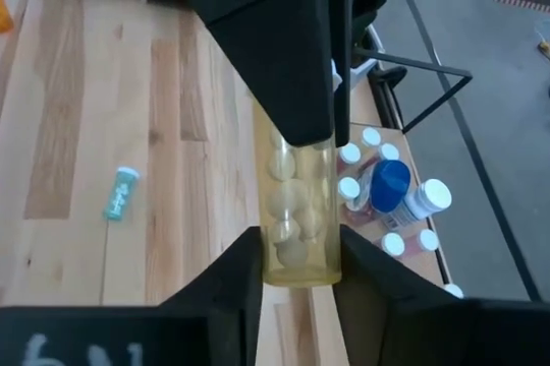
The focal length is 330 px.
To crop this photo so the yellowish bottle at (295, 169) is cut out but the cap at (397, 247) stays in, which side should be trimmed: left or right? Answer: Left.
Does hugging the right side of the frame give less or more clearance from the cap at (397, 247) than hugging the left side? Answer: Less.
If you rotated this photo by 180 degrees, would the cap at (397, 247) be the higher of the two, compared with the yellowish bottle at (295, 169)? Answer: Yes.
